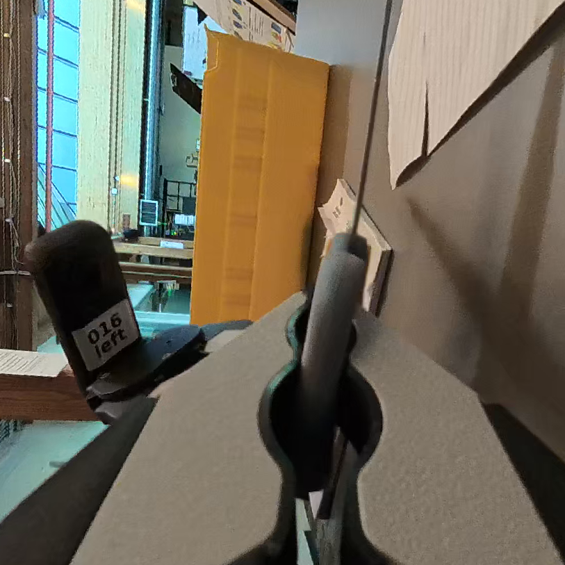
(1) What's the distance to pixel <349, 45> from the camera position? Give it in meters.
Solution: Close to 0.433 meters.
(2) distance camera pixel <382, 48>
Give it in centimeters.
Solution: Depth: 34.3 centimeters.
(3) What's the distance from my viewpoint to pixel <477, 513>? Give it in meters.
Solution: Roughly 0.070 meters from the viewpoint.
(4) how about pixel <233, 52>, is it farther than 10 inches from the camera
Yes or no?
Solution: Yes
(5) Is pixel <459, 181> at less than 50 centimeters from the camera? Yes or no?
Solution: Yes
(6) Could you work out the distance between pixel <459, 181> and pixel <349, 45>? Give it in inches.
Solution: It's about 10.0 inches.
